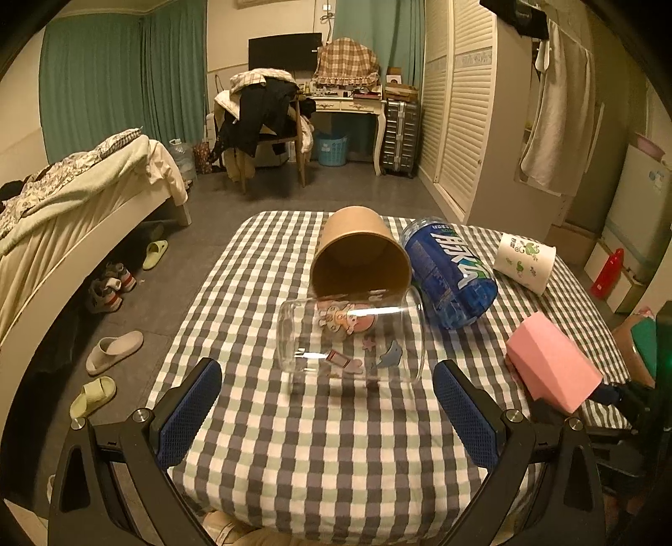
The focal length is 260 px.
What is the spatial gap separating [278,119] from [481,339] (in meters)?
1.53

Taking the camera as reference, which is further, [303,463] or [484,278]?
[484,278]

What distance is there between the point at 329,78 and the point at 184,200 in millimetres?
1719

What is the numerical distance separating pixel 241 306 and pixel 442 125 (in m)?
1.98

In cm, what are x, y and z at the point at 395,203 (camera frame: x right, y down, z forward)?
(49.3, -60.6, 173.3)

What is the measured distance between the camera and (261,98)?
1.16m

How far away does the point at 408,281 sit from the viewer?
0.706ft

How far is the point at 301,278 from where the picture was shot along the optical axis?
0.930 feet

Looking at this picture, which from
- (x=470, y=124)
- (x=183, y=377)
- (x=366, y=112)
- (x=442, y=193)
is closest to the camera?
(x=183, y=377)

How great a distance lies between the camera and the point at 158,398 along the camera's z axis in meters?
0.17

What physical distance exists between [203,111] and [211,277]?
10.412 ft

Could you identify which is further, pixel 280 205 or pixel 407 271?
pixel 280 205

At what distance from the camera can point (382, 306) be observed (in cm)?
16.6

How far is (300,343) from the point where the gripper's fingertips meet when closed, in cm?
3.9

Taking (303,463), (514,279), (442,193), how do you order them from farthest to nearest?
1. (442,193)
2. (514,279)
3. (303,463)

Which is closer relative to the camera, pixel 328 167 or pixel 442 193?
pixel 442 193

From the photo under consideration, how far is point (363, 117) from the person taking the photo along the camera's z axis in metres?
2.06

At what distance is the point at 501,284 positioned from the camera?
0.942 feet

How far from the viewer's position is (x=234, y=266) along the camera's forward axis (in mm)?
297

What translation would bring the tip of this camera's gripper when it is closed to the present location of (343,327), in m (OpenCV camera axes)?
(0.011, -0.010, 0.031)

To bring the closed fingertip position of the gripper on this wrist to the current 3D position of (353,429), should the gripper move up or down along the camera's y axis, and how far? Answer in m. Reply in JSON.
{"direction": "down", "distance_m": 0.064}

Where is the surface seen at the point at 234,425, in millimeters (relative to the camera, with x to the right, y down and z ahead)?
(-67, 100, 161)

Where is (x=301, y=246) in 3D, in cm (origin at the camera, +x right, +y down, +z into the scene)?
(-3.2, -5.4, 33.4)

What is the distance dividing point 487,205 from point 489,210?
1.45 inches

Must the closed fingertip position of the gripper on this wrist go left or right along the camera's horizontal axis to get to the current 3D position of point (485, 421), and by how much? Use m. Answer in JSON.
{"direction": "right", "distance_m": 0.050}

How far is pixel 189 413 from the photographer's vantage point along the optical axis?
0.07 metres

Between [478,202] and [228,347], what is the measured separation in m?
1.35
